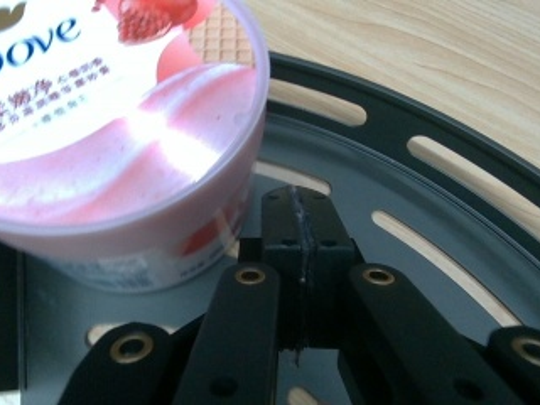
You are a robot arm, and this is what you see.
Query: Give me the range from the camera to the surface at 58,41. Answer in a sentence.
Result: The camera sees the surface at 58,41 at a depth of 98 millimetres.
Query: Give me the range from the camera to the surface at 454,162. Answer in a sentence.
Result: The camera sees the surface at 454,162 at a depth of 172 millimetres.
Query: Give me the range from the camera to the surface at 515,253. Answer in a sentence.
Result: The camera sees the surface at 515,253 at a depth of 163 millimetres.
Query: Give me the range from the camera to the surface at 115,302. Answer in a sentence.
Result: The camera sees the surface at 115,302 at a depth of 137 millimetres.
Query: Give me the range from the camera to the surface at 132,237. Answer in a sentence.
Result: The camera sees the surface at 132,237 at a depth of 87 millimetres.
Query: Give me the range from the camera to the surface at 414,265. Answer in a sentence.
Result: The camera sees the surface at 414,265 at a depth of 157 millimetres.
